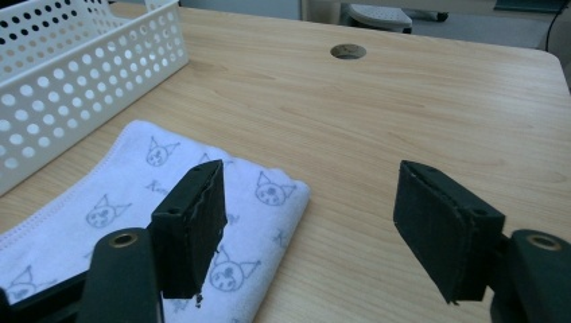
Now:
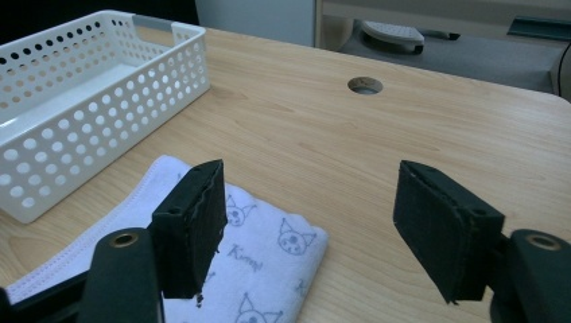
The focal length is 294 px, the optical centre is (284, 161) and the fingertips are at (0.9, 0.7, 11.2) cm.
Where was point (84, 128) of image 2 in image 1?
[50, 97]
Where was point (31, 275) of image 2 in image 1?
out of view
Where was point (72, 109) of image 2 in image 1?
[34, 74]
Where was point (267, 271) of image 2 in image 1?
[243, 223]
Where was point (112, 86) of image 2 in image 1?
[79, 52]
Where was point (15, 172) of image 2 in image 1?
out of view
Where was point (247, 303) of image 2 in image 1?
[222, 255]
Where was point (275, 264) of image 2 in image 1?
[252, 215]
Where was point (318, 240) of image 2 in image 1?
[298, 192]
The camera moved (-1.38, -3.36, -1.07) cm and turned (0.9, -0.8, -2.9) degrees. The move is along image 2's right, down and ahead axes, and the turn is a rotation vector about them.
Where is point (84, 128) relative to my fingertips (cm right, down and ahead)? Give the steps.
Match in image 1: (50, 97)
Lens distortion: small
With the camera's turn undone = (50, 97) rotated by (-0.9, 0.8, 2.9) degrees = (61, 91)
Parallax in y = 91 - 128 = -37 px
Pixels from centre = 91 - 161 = -70 px
Depth = (focal length * move down - pixels from centre * move ahead) / parallax = (294 * (-3.36) - (-70) * (-1.07)) / (-37) = (-987.84 - 74.9) / (-37) = -1062.74 / (-37) = 28.7 cm
Right of the camera ≈ -19.9 cm
Down from the camera ≈ -3.2 cm
Offset = (right, down, depth) - fingertips = (-19.9, -3.2, 28.7) - (0.9, 0.7, 11.2) = (-20.8, -3.9, 17.5) cm
Would closing now pinch that exact spot? no
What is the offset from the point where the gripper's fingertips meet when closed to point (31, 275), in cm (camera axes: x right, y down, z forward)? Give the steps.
Match in image 1: out of view, so can't triangulate
Estimated depth ≈ 20.4 cm
Right of the camera ≈ -17.8 cm
Down from the camera ≈ 8.0 cm
Offset = (right, down, depth) - fingertips = (-17.8, 8.0, 20.4) - (0.9, 0.7, 11.2) = (-18.7, 7.3, 9.2) cm
Would closing now pinch that exact spot? no
